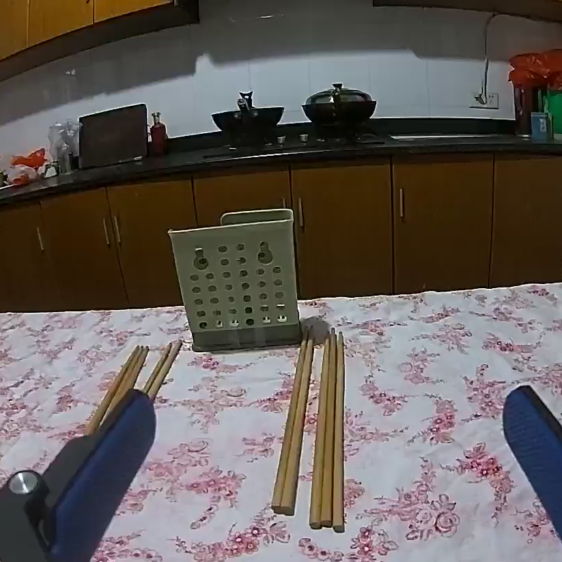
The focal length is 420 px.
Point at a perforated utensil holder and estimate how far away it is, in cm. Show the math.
Location: (237, 267)
Edge pixels: (179, 285), (294, 275)
Size in the image = √((294 - 179)² + (285 - 275)²) = 115 px
Actual size ≈ 12.8 cm
Distance = focal length · actual size / size in the image = 420 · 12.8 / 115 = 46.7 cm
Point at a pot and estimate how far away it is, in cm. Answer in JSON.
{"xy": [339, 106], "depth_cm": 162.1}
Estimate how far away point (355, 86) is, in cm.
195.2
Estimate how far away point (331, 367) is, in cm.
43.0
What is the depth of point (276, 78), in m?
1.926
